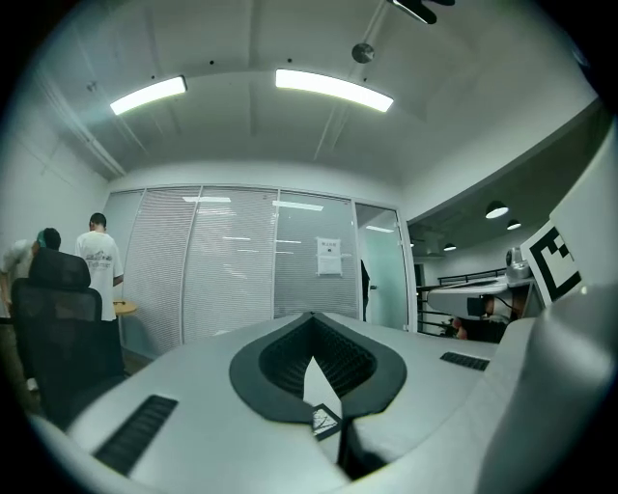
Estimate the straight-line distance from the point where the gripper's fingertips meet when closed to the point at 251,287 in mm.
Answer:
1758

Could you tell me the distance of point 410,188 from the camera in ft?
8.05

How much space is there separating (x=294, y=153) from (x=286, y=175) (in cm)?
53.8

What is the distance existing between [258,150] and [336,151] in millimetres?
1481

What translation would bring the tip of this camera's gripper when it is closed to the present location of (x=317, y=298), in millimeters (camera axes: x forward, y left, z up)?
(1673, -72, -656)

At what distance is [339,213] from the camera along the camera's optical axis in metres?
2.20

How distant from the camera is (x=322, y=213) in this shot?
2.13 meters

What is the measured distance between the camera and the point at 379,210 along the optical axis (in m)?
2.52

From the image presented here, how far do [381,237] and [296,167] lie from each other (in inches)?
74.60

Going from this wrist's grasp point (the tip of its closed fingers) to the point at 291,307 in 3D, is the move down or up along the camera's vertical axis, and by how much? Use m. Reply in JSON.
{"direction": "down", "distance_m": 0.733}

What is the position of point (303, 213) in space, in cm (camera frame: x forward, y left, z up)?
(205.9, 10.4, 41.9)

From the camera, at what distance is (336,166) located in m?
2.49

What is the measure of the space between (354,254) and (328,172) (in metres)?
1.49

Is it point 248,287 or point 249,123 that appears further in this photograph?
point 249,123

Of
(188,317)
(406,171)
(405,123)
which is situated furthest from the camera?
(406,171)

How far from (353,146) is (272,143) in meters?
1.61

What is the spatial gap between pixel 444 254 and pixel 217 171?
8.41 metres

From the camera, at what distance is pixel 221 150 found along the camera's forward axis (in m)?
2.08

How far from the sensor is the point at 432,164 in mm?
1945

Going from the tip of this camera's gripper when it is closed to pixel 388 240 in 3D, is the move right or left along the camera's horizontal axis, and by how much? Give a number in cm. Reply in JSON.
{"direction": "right", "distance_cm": 137.4}

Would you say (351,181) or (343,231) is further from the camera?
(351,181)

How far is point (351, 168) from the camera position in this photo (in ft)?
8.40

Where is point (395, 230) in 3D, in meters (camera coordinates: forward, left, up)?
(2.488, -1.567, 0.238)

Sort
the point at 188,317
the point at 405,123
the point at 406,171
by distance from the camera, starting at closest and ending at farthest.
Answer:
the point at 188,317 < the point at 405,123 < the point at 406,171

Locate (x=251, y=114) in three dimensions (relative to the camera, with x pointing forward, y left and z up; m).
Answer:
(1.959, 1.039, 2.258)

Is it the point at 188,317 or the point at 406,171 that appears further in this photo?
the point at 406,171

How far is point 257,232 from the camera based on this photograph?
1.84 meters
